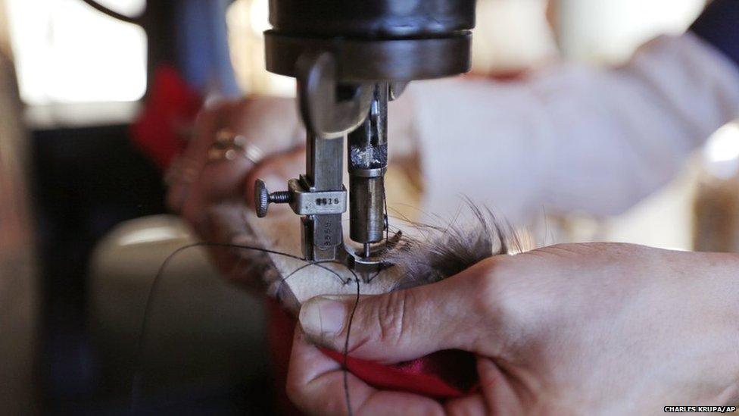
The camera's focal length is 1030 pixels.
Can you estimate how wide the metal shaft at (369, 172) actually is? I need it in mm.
about 11 millimeters
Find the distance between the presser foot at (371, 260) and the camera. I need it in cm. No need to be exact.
about 34 centimeters
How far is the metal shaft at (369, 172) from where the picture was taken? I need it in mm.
about 323 millimeters
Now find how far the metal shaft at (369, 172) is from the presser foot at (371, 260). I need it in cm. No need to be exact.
about 3 centimeters
